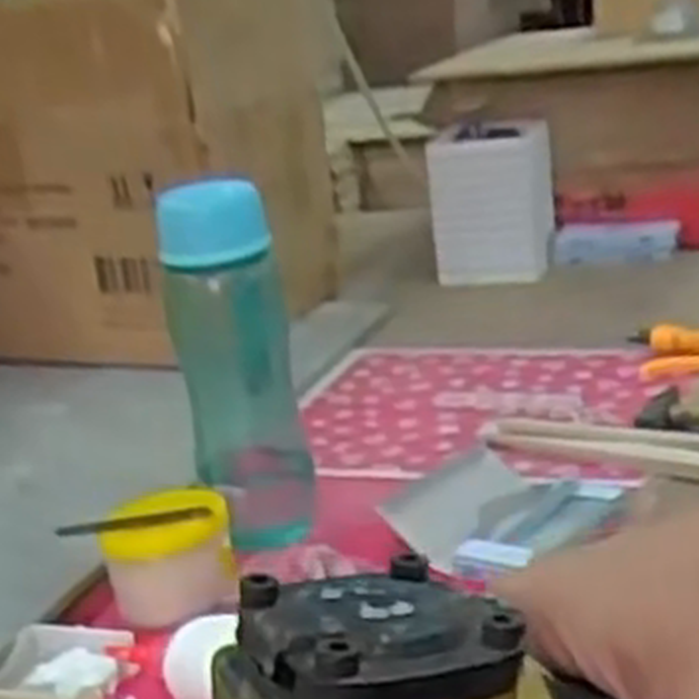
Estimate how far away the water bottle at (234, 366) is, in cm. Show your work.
Endpoints: (198, 180), (274, 550)
True size ≈ 24.5 cm
Apparent size = √((274 - 198)² + (550 - 180)²) = 378 px
Focal length ≈ 1350 px
Distance = focal length · true size / apparent size = 1350 · 24.5 / 378 = 87.5 cm
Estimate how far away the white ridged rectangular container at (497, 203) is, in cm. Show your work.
Endpoints: (490, 123), (490, 285)
True size ≈ 17.4 cm
Apparent size = 285 - 123 = 162 px
Distance = focal length · true size / apparent size = 1350 · 17.4 / 162 = 145.0 cm
